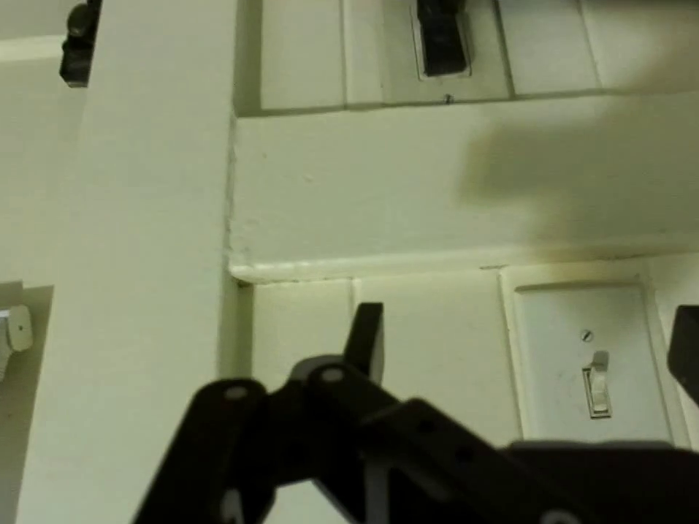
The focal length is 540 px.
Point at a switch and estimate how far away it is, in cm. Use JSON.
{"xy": [447, 57], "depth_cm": 33.0}
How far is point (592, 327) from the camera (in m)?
0.29
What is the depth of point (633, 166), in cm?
30.6
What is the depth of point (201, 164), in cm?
30.3
